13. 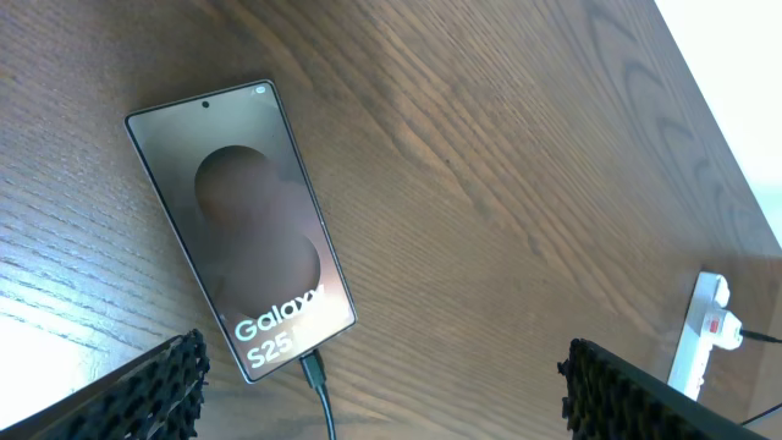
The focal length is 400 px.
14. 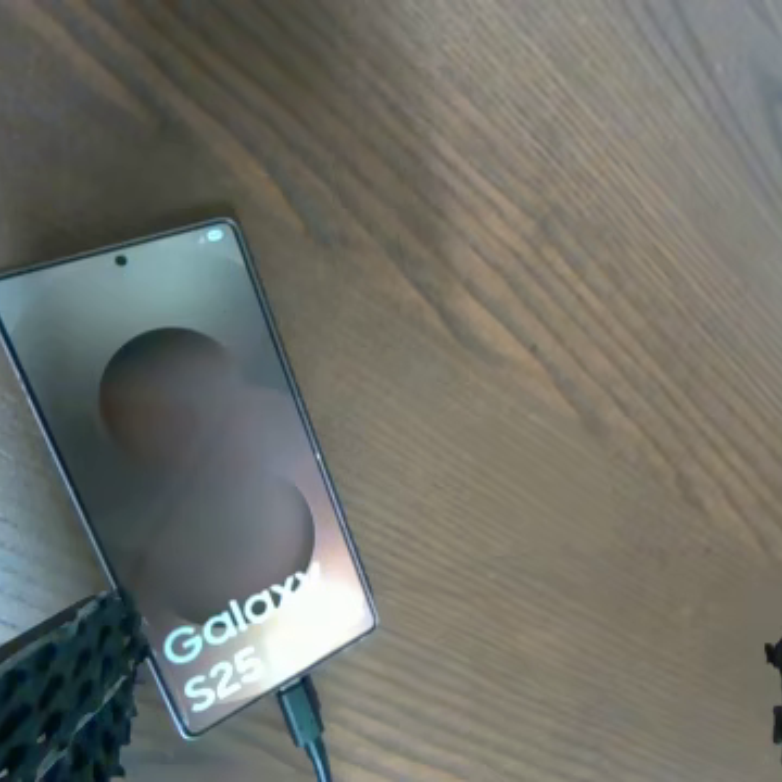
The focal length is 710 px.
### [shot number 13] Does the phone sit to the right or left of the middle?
Left

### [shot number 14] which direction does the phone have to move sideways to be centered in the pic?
Right

